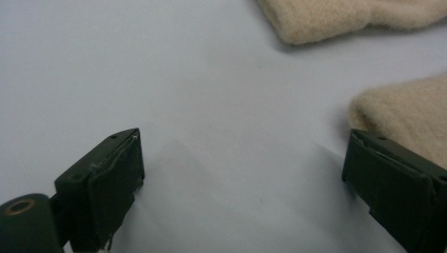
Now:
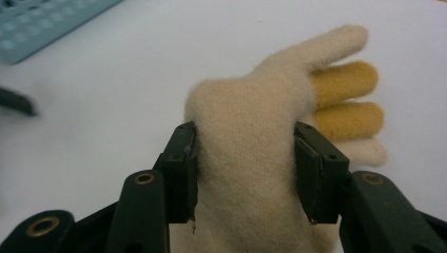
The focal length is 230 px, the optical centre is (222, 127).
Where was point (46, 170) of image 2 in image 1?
out of view
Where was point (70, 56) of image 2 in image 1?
out of view
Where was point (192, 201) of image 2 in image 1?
on the gripper
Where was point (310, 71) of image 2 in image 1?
out of view
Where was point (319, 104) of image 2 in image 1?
out of view
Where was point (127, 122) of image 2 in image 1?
out of view
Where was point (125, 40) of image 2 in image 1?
out of view
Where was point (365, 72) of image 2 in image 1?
out of view
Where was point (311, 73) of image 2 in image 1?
out of view
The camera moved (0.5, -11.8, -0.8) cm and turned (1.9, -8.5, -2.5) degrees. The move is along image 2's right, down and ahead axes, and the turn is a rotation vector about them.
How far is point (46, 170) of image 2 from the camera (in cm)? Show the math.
In image 1: out of view, so can't triangulate
Estimated depth: about 19.0 cm
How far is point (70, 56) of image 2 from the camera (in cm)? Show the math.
In image 1: out of view, so can't triangulate
Estimated depth: about 26.0 cm
